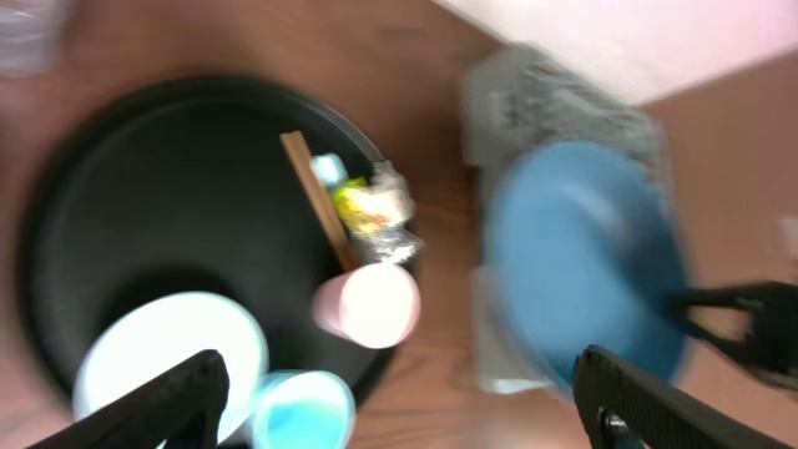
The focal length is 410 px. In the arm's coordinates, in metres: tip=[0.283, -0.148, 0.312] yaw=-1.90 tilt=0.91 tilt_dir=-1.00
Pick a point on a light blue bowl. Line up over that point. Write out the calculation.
Light blue bowl: at (582, 248)
Spot straight below the gripper: (168, 326)
Error right in the picture ≈ 0.276 m
Error up in the picture ≈ 0.068 m
Picture right, in the arm's axes = (cos(yaw), sin(yaw)) = (cos(-1.90), sin(-1.90)) = (-0.323, -0.946)
Picture up, in the arm's axes = (-sin(yaw), cos(yaw)) = (0.946, -0.323)
Move = error right × picture right + error up × picture up = 0.276 × (-0.323, -0.946) + 0.068 × (0.946, -0.323) = (-0.025, -0.283) m
Goal = tip + move = (0.283, -0.148) + (-0.025, -0.283) = (0.258, -0.431) m
Length of the move = √((-0.025)² + (-0.283)²) = 0.284 m
Already lined up (within 0.02 m)? 0.284 ≥ 0.02, so no
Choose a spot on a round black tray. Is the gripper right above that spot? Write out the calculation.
Round black tray: at (172, 211)
Spot straight below the gripper: (168, 326)
Error right in the picture ≈ -0.003 m
Error up in the picture ≈ 0.097 m
Picture right, in the arm's axes = (cos(yaw), sin(yaw)) = (cos(-1.90), sin(-1.90)) = (-0.323, -0.946)
Picture up, in the arm's axes = (-sin(yaw), cos(yaw)) = (0.946, -0.323)
Move = error right × picture right + error up × picture up = -0.003 × (-0.323, -0.946) + 0.097 × (0.946, -0.323) = (0.093, -0.028) m
Goal = tip + move = (0.283, -0.148) + (0.093, -0.028) = (0.376, -0.176) m
Length of the move = √(0.093² + (-0.028)²) = 0.097 m
Lined up (within 0.02 m)? 0.097 ≥ 0.02, so no
